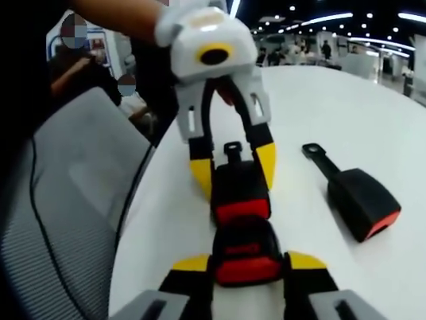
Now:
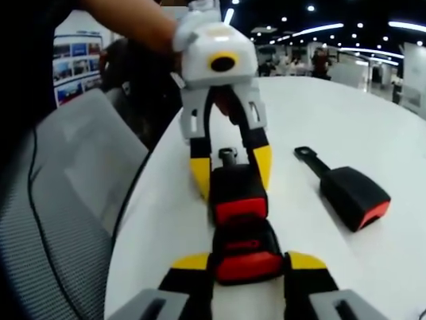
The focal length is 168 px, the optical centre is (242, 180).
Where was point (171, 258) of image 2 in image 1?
[172, 259]
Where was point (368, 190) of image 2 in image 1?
[378, 198]
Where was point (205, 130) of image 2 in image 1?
[204, 127]
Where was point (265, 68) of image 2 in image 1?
[274, 57]
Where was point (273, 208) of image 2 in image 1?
[276, 209]
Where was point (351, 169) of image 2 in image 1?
[361, 172]
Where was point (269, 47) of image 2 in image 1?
[278, 36]
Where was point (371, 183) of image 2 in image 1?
[381, 189]
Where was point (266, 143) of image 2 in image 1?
[270, 140]
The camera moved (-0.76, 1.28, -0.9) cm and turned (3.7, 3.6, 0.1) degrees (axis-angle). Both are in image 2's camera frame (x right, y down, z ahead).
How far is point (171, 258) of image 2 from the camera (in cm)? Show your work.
Match in image 1: (172, 259)
Lens distortion: too large to triangulate
Depth by eye ≈ 13.2 cm
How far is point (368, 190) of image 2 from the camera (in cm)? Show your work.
Match in image 1: (378, 198)
Lens distortion: too large to triangulate
Depth by eye ≈ 12.7 cm
